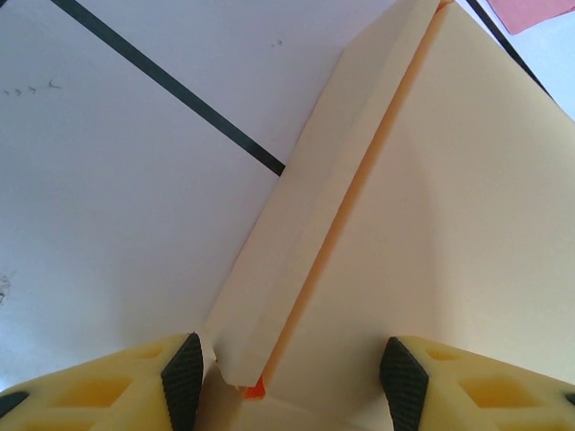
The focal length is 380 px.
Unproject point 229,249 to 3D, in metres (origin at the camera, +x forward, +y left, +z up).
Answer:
(0.114, 0.017, -0.010)

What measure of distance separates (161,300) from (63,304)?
24 mm

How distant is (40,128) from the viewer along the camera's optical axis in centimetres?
9.4

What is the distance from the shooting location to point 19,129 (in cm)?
9.3

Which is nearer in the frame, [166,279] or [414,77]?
[414,77]

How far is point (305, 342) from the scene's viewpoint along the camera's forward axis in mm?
81

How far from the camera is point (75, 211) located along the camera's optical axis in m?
0.098

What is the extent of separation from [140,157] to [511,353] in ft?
0.387

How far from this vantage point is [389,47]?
3.39 inches

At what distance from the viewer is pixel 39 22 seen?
0.305 ft

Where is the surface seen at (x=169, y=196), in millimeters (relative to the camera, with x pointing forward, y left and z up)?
(107, 33, 5)

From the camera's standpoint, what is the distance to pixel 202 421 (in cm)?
8.7

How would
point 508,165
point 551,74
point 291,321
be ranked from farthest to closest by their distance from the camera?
point 551,74, point 508,165, point 291,321

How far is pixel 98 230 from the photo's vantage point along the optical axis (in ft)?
0.330

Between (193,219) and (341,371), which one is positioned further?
(193,219)

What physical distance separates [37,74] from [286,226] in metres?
0.072

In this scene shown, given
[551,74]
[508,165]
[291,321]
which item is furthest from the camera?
[551,74]

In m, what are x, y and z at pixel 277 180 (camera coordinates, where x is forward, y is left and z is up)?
(0.119, 0.003, 0.011)

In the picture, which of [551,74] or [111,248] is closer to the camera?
[111,248]

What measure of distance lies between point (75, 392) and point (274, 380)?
0.122ft

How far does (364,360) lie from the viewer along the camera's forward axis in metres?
0.088

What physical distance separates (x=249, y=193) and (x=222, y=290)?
0.098 feet

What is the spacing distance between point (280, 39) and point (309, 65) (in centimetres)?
1.2
